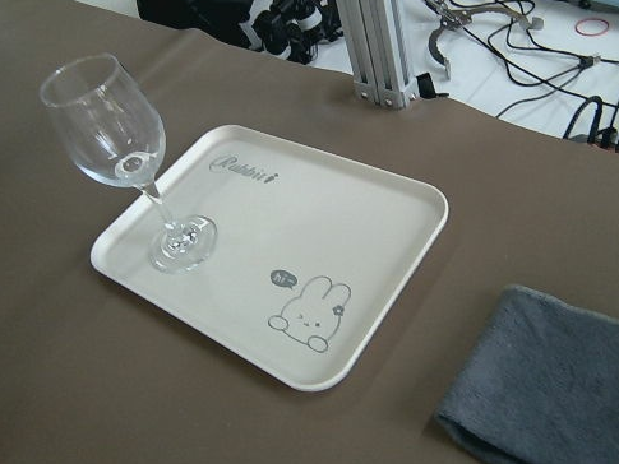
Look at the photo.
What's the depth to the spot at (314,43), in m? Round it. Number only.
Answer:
0.92
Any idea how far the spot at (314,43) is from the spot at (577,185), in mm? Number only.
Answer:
540
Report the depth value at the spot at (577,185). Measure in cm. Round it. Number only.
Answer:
50
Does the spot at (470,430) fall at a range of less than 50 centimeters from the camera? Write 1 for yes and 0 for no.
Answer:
1
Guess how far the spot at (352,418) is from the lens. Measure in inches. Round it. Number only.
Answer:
17
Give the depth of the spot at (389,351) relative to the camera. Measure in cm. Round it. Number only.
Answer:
45
